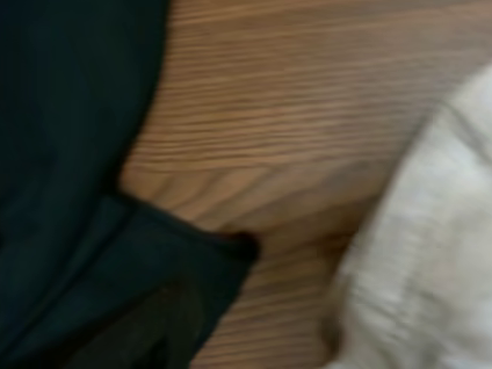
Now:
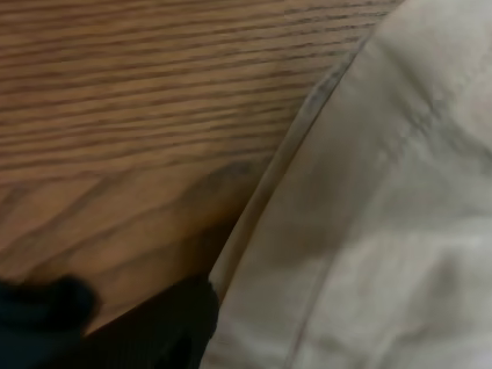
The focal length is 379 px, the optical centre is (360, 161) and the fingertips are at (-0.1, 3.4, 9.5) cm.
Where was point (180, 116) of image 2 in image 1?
[323, 129]
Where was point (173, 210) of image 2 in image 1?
[316, 191]
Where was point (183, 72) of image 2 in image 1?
[327, 100]
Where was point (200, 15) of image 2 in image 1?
[339, 64]
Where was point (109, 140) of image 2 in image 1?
[277, 143]
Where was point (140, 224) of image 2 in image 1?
[294, 199]
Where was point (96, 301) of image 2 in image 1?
[259, 249]
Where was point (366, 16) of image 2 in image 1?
[453, 66]
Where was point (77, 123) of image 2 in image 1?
[257, 131]
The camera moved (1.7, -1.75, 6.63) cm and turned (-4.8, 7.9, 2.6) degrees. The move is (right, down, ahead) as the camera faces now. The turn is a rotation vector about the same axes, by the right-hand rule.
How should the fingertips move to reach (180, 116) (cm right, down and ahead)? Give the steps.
Same point in image 1: (323, 129)
Lens distortion: small
Corrected for the turn = (323, 129) rotated by (4.8, -7.9, -2.6) degrees = (266, 99)
Disparity in x = 266 - 180 = 86 px
Pixels from centre = 266 - 360 = -94 px
Depth = (focal length * move right - pixels from centre * move ahead) / disparity = (379 * 1.7 - (-94) * 6.63) / 86 = (644.3 - (-623.22)) / 86 = 1267.52 / 86 = 14.7 cm
Right of the camera = (x - centre x) * depth / focal length = (180 - 360) * 14.7 / 379 = -7.0 cm
Down from the camera = (y - centre y) * depth / focal length = (116 - 161) * 14.7 / 379 = -1.7 cm
Offset = (right, down, depth) - fingertips = (-7.0, -1.7, 14.7) - (-0.1, 3.4, 9.5) = (-6.9, -5.1, 5.2) cm
Between the fingers? no
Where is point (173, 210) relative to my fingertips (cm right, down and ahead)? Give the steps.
Same point in image 1: (316, 191)
Lens distortion: small
Corrected for the turn = (316, 191) rotated by (4.8, -7.9, -2.6) degrees = (263, 163)
Disparity in x = 263 - 173 = 90 px
Pixels from centre = 263 - 360 = -97 px
Depth = (focal length * move right - pixels from centre * move ahead) / disparity = (379 * 1.7 - (-97) * 6.63) / 90 = (644.3 - (-643.11)) / 90 = 1287.41 / 90 = 14.3 cm
Right of the camera = (x - centre x) * depth / focal length = (173 - 360) * 14.3 / 379 = -7.1 cm
Down from the camera = (y - centre y) * depth / focal length = (210 - 161) * 14.3 / 379 = 1.8 cm
Offset = (right, down, depth) - fingertips = (-7.1, 1.8, 14.3) - (-0.1, 3.4, 9.5) = (-7.0, -1.6, 4.8) cm
Between the fingers? no
